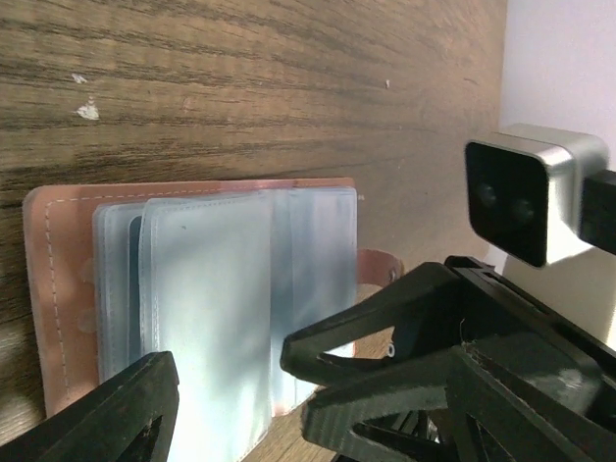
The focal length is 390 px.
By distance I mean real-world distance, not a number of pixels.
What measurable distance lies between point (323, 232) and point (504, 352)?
90 millimetres

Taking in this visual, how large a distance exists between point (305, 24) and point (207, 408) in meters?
0.158

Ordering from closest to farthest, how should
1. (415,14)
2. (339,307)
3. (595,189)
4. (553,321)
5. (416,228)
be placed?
(595,189), (553,321), (339,307), (415,14), (416,228)

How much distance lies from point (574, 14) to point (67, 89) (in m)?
0.708

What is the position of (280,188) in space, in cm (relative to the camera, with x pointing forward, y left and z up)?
(15.4, 1.1, 1.7)

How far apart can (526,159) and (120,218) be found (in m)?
0.119

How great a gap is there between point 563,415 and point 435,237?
0.318 meters

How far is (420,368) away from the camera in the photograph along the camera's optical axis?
11.9cm

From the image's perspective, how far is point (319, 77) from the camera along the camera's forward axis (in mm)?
182

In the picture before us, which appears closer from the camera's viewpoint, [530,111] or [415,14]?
[415,14]

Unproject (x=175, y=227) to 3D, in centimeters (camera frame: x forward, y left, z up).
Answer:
(10.0, 3.5, 0.1)

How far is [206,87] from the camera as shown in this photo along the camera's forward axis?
12.8 cm

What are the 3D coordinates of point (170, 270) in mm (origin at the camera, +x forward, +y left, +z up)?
(100, 36, -10)

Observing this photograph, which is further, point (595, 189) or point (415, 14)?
point (415, 14)

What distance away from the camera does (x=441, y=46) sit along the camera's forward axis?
328mm

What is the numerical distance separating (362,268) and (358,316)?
6.9 cm

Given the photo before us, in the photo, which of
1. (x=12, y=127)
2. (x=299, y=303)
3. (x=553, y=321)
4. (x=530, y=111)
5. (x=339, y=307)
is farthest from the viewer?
(x=530, y=111)

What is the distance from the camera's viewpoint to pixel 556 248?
0.409ft

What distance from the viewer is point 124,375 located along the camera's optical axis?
79 mm

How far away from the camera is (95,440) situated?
66mm

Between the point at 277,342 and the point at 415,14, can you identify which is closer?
the point at 277,342

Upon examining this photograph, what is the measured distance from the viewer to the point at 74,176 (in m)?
0.097

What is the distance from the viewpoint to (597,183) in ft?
0.367
